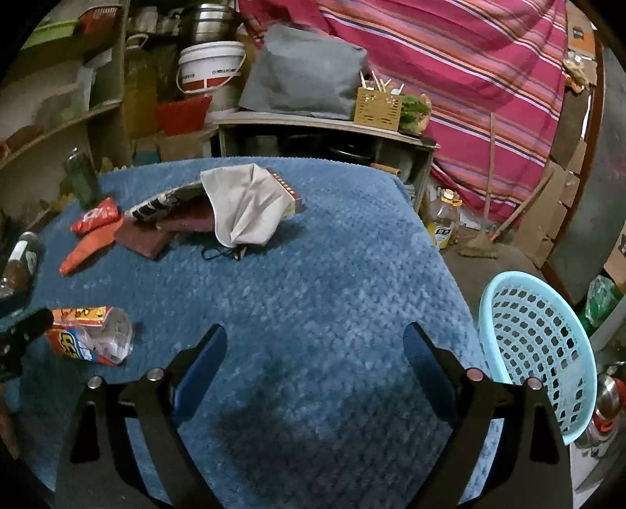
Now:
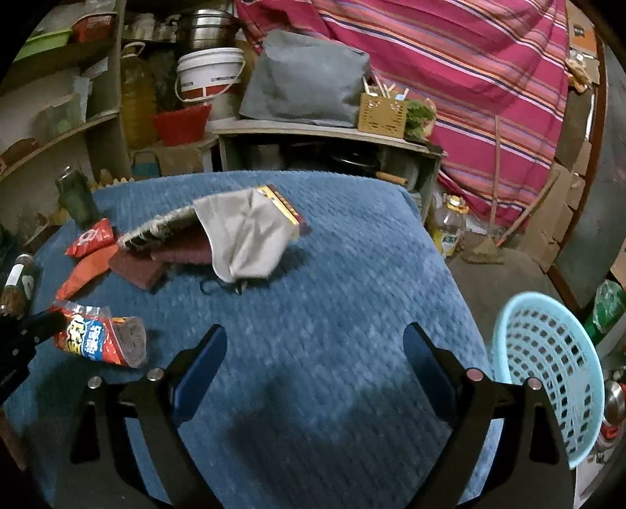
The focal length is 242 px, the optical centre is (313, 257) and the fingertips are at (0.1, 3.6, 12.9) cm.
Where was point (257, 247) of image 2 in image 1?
[257, 215]
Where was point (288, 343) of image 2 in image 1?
[283, 302]
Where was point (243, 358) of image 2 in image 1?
[240, 314]
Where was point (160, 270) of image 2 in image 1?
[165, 239]
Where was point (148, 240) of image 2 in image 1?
[155, 209]
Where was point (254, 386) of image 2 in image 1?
[251, 338]
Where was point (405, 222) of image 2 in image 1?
[395, 203]
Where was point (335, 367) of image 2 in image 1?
[326, 323]
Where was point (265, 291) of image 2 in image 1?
[262, 257]
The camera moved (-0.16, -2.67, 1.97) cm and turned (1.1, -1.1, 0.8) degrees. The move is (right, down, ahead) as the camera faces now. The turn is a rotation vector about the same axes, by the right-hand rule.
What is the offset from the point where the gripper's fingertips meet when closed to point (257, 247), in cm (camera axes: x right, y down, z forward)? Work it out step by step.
Same point in image 1: (257, 215)
Lens distortion: small
With the camera's turn undone = (257, 215) rotated by (-1.1, 1.1, -0.8) degrees = (261, 221)
Shift in y = 221 − 247 = -26 px
Pixels from centre = 221 − 257 = -36 px
Depth = (focal length × move down − pixels from centre × move ahead) / shift = (242 × (-2.67) − (-36) × 1.97) / (-26) = (-646.14 − (-70.92)) / (-26) = -575.22 / (-26) = 22.1 cm
Right of the camera = (x − centre x) × depth / focal length = (257 − 313) × 22.1 / 242 = -5.1 cm
Down from the camera = (y − centre y) × depth / focal length = (247 − 257) × 22.1 / 242 = -0.9 cm
Offset = (right, down, depth) − fingertips = (-5.1, -0.9, 22.1) − (0.1, 3.6, 12.9) = (-5.2, -4.5, 9.2) cm
Would the fingertips close on that exact spot? no
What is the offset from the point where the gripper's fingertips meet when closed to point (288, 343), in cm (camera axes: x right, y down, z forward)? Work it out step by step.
Same point in image 1: (283, 302)
Lens distortion: too large to triangulate
Estimated depth ≈ 18.3 cm
Right of the camera ≈ -2.0 cm
Down from the camera ≈ 6.9 cm
Offset = (right, down, depth) − fingertips = (-2.0, 6.9, 18.3) − (0.1, 3.6, 12.9) = (-2.1, 3.3, 5.4) cm
Would the fingertips close on that exact spot? no
